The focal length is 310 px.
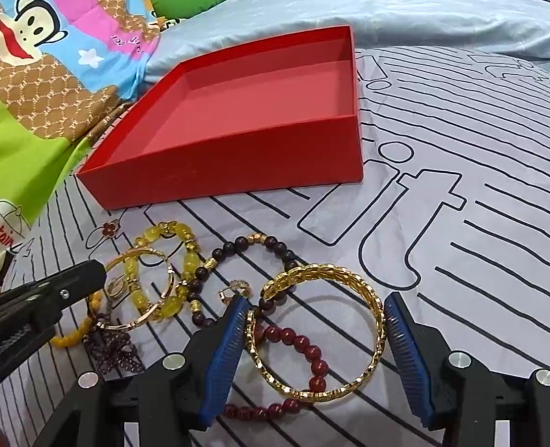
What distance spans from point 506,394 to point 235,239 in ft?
0.535

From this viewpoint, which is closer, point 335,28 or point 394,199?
point 394,199

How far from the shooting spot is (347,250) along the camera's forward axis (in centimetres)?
16.6

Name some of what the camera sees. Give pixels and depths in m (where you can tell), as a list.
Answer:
- bangle (315,327)
- bedsheet (538,239): 0.126 m

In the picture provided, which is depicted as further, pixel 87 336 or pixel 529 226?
pixel 87 336

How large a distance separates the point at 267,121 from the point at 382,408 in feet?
0.824

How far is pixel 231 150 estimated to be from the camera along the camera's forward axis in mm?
188

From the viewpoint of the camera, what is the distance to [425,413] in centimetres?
5.8

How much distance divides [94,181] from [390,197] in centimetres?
23.2

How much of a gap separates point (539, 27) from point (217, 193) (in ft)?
1.914

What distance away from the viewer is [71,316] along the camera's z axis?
19.7 centimetres

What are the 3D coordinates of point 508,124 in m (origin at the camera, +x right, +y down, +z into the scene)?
(0.191, -0.085, 0.192)

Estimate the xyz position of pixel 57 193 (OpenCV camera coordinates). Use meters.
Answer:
(-0.308, -0.041, 0.350)

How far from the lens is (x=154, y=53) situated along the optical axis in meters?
0.557

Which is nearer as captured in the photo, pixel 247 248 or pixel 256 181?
pixel 247 248

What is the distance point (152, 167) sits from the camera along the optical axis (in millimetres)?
207

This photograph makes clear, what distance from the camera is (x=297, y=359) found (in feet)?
0.446

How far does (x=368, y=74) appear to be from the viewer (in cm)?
29.8
